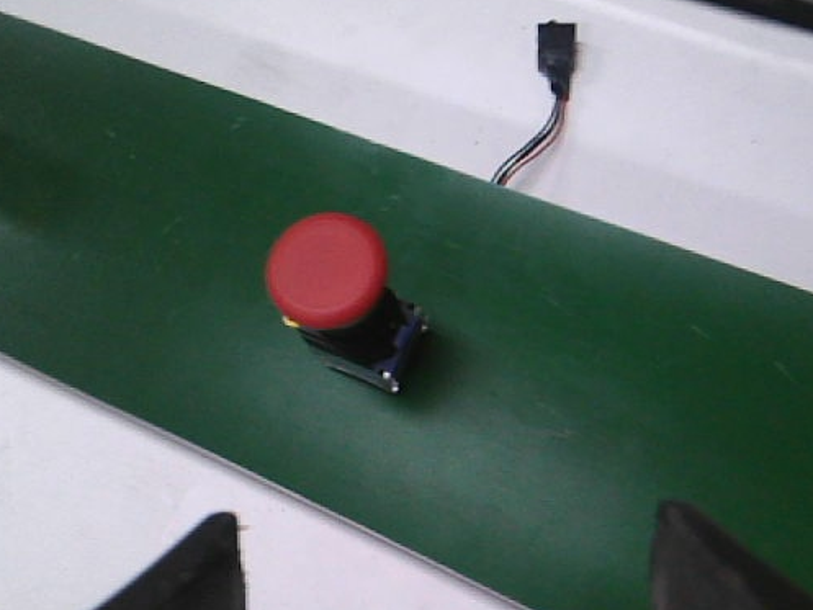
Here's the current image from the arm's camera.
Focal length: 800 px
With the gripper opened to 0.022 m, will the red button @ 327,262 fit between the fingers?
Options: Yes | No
No
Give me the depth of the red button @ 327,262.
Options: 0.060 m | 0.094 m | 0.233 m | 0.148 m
0.233 m
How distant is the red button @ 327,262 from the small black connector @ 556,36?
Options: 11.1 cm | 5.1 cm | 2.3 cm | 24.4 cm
24.4 cm
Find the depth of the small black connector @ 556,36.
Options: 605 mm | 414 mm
414 mm
